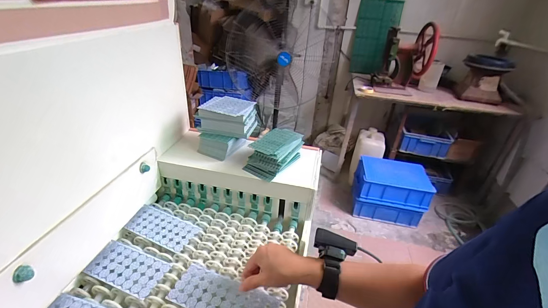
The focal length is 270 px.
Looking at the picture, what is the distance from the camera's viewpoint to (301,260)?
1.485 ft

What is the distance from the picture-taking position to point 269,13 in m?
2.068

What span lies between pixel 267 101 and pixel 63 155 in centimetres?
225.7

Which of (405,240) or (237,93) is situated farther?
(237,93)

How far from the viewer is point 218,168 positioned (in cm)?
70.2

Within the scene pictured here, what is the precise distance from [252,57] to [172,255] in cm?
213.7

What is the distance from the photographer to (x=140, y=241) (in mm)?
616

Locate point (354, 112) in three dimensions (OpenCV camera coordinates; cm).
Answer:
(67.9, -35.1, 231.4)

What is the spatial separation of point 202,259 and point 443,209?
88.03 inches

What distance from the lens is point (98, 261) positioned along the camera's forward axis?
21.76 inches

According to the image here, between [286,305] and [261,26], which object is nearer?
[286,305]

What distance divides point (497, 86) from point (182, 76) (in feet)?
6.682

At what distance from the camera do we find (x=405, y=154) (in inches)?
87.62

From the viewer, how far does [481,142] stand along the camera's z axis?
1.968 metres

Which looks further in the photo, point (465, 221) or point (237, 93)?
point (237, 93)

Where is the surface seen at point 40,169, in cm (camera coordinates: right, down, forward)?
(-43.6, 3.0, 51.2)

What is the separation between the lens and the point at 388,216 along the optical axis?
6.677 ft

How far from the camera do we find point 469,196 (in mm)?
2186

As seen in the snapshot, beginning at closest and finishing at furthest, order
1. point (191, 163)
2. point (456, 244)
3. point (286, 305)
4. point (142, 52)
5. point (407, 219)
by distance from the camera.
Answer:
point (286, 305) → point (142, 52) → point (191, 163) → point (456, 244) → point (407, 219)

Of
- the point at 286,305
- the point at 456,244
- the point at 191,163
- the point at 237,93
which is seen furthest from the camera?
the point at 237,93

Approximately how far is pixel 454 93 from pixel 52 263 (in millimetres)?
2167

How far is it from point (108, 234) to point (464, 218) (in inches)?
94.47

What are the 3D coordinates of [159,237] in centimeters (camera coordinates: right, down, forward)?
(-25.5, 18.7, 61.0)
